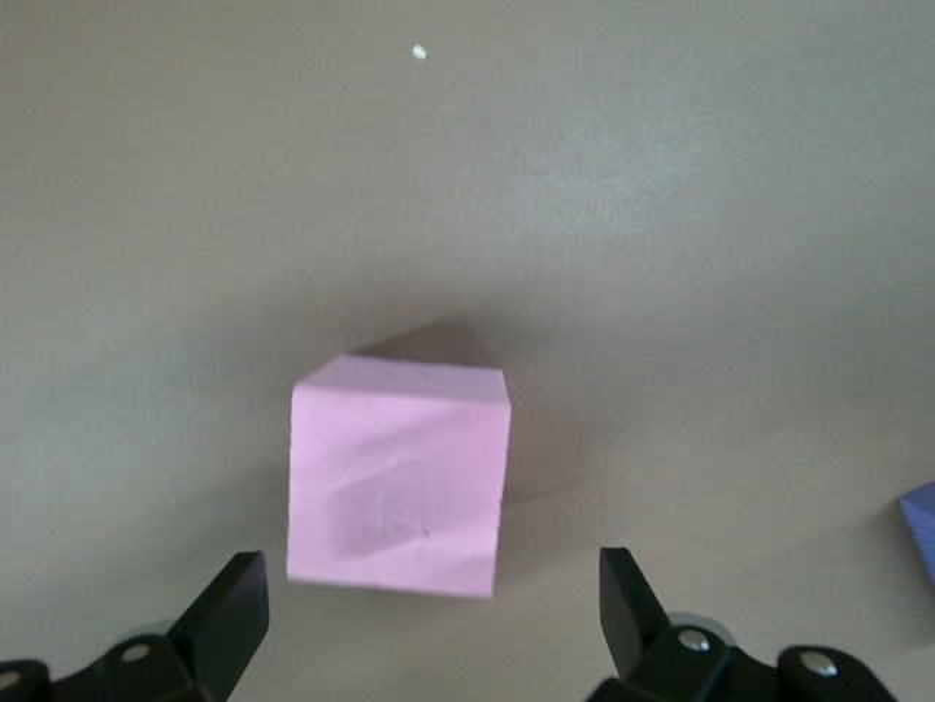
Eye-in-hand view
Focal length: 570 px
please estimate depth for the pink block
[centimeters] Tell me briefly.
Close to 16.5cm.
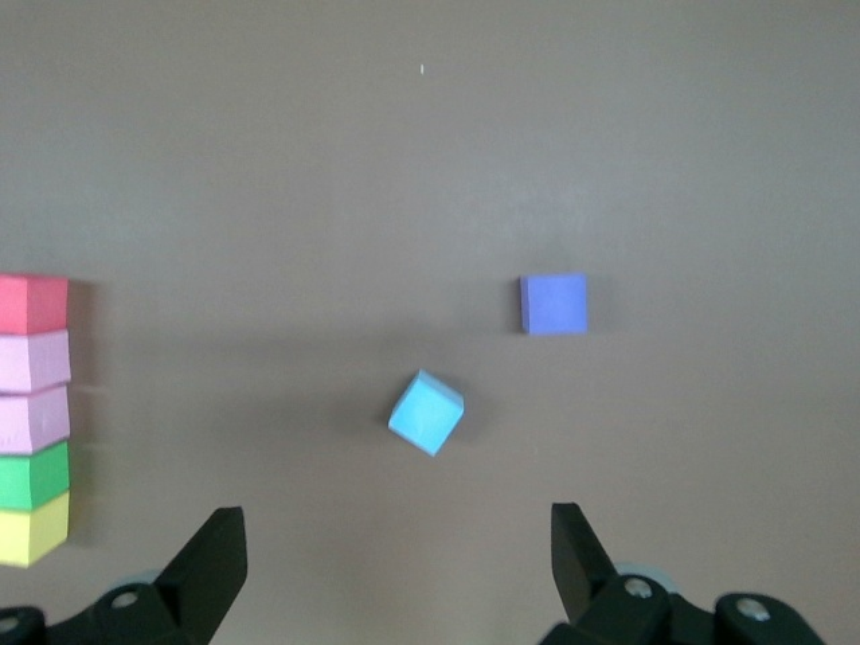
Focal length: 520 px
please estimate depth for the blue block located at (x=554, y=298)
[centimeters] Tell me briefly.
Close to 53.4cm.
